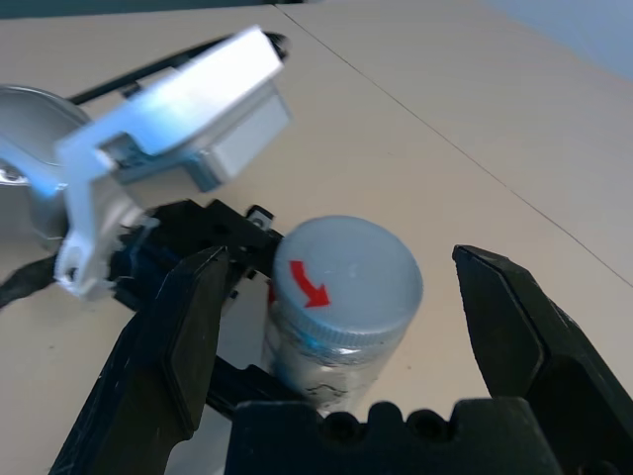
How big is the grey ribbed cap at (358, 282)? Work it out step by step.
Real size: about 5.1 cm
Edge pixels: (273, 272), (421, 291)
Size in pixels = sqrt((421 - 273)^2 + (291 - 272)^2) = 149 px
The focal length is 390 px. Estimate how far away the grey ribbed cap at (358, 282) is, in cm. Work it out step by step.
Depth = focal length * real size / size in pixels = 390 * 5.1 / 149 = 13.3 cm
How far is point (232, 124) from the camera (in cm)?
11.2
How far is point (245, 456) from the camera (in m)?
0.06
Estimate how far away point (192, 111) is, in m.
0.10
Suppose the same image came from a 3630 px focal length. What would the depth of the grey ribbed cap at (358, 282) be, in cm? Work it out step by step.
Depth = focal length * real size / size in pixels = 3630 * 5.1 / 149 = 124.2 cm
